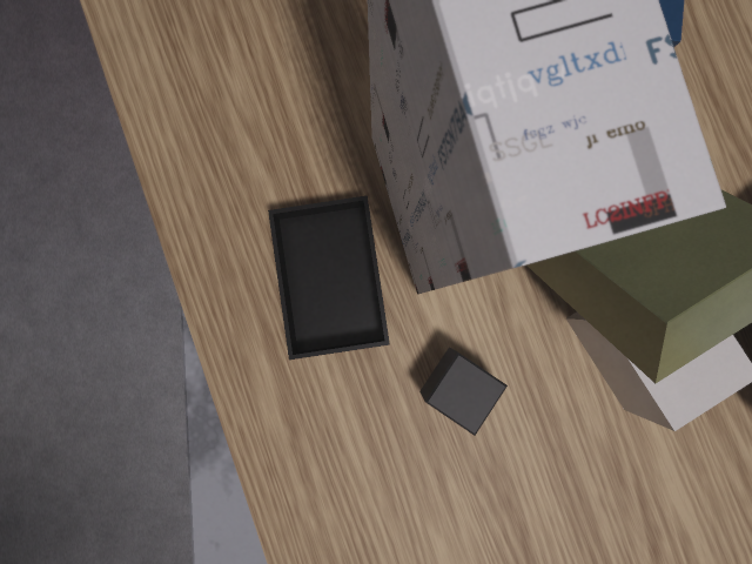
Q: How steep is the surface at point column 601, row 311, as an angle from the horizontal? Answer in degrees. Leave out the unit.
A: 90
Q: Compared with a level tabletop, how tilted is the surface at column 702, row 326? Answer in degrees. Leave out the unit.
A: 48
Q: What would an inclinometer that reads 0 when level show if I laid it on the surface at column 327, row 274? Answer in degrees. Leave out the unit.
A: 0
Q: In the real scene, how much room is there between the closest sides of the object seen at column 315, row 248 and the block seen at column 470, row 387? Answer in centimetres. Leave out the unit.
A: 3
